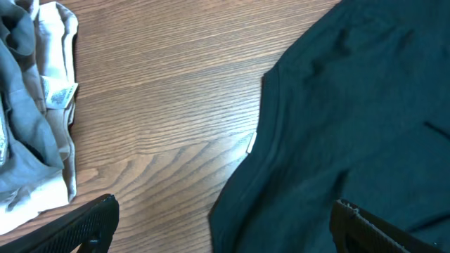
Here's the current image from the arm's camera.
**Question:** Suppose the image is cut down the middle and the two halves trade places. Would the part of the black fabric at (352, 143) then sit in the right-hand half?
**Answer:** no

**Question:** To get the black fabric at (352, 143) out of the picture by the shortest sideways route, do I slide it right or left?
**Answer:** right

